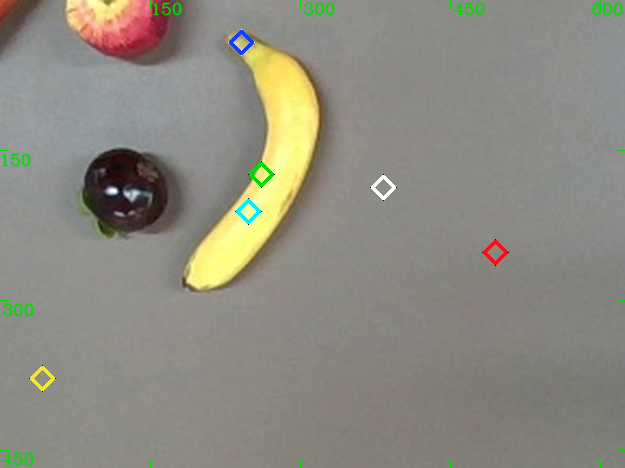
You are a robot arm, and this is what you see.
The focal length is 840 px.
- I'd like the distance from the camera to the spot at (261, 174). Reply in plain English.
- The estimated depth of the spot at (261, 174) from the camera is 60.1 cm.
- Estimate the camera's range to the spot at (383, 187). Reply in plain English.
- The camera is separated from the spot at (383, 187) by 63.1 cm.
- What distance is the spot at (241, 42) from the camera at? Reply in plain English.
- The depth at the spot at (241, 42) is 60.3 cm.
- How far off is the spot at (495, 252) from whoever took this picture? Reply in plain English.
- In camera coordinates, the spot at (495, 252) has a depth of 63.1 cm.
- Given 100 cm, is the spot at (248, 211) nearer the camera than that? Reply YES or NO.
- YES
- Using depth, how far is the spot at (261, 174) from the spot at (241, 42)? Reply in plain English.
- From the spot at (261, 174) to the spot at (241, 42) it is 9.5 cm.
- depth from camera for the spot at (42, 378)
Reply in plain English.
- In camera coordinates, the spot at (42, 378) has a depth of 65.6 cm.
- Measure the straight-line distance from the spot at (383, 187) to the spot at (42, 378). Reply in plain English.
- The spot at (383, 187) and the spot at (42, 378) are 30.4 cm apart.
